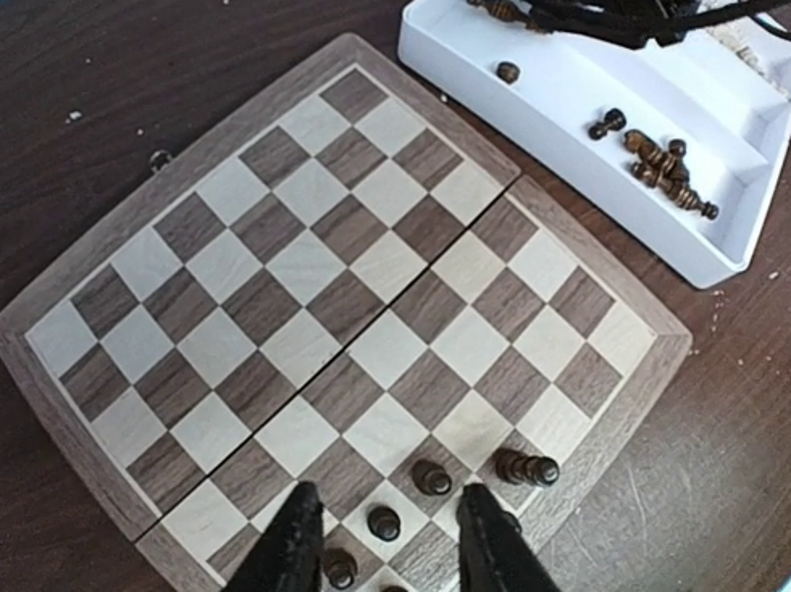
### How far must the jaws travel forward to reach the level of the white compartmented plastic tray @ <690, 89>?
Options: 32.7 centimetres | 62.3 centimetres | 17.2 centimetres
32.7 centimetres

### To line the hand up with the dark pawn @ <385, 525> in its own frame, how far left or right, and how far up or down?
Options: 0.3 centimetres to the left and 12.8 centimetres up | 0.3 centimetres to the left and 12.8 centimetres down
0.3 centimetres to the left and 12.8 centimetres down

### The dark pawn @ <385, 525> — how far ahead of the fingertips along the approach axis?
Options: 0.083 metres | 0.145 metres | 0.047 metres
0.083 metres

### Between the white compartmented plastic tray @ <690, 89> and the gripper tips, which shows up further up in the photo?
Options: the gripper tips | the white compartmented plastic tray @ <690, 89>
the white compartmented plastic tray @ <690, 89>

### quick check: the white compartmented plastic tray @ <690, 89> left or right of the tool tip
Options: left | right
right

